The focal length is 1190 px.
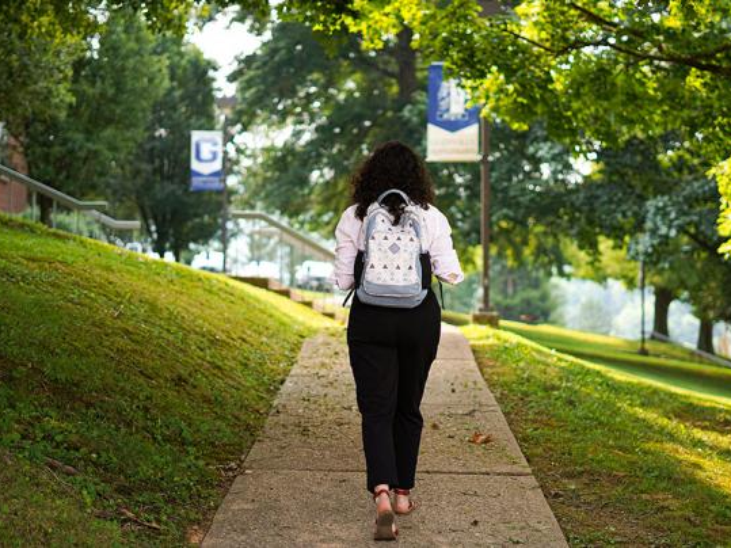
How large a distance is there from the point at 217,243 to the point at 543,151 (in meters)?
22.0

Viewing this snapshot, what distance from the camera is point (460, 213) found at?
34.0m

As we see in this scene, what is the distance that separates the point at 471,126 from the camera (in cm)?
2101

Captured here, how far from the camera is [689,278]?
3515 cm

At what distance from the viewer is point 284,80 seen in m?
35.6

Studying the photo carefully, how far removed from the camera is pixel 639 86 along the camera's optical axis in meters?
13.3

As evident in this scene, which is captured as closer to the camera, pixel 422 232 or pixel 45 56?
pixel 422 232

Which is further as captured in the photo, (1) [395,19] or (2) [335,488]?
(1) [395,19]

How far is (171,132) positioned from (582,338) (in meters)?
18.1

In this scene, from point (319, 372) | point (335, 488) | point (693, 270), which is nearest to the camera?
point (335, 488)

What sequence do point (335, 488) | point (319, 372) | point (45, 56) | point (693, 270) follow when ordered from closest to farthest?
1. point (335, 488)
2. point (319, 372)
3. point (45, 56)
4. point (693, 270)

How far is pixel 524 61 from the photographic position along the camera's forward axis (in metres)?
13.0

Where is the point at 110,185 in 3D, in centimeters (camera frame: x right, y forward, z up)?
(-951, 4442, 331)

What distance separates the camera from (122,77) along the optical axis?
33420mm

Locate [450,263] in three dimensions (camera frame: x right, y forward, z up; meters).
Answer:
(0.45, 6.23, 0.05)

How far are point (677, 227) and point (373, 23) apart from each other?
559 inches

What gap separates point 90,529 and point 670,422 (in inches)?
291

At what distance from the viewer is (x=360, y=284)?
20.2 feet

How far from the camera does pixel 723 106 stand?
1339 centimetres

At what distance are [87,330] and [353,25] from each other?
4.47m

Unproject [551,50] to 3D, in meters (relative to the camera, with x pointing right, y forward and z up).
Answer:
(2.02, 12.88, 2.42)

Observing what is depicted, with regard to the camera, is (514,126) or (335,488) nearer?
(335,488)

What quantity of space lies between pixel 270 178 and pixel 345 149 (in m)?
3.08
